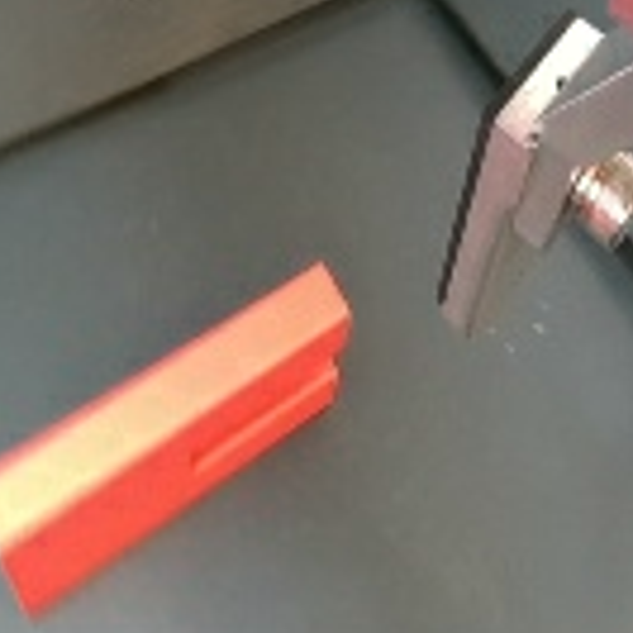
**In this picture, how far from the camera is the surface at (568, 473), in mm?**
239 millimeters

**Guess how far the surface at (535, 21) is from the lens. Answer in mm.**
289 millimeters

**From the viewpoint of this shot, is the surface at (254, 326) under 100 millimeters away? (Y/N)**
N

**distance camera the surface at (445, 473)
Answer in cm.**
23.3 centimeters

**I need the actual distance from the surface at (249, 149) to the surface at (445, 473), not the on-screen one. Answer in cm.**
11.3 centimeters

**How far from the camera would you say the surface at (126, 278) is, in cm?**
24.7 centimeters

